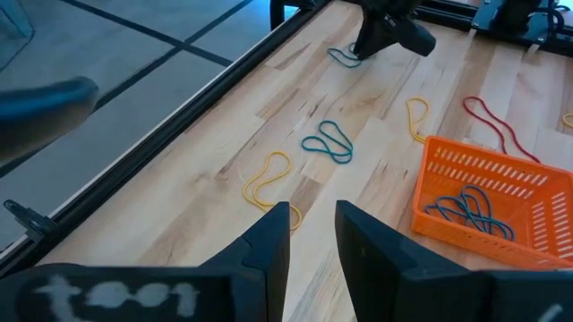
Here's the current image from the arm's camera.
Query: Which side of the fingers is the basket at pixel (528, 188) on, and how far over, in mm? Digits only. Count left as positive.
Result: -270
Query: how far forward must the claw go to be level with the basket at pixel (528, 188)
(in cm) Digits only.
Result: 21.0
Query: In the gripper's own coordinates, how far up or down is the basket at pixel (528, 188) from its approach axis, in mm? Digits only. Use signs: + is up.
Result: -86
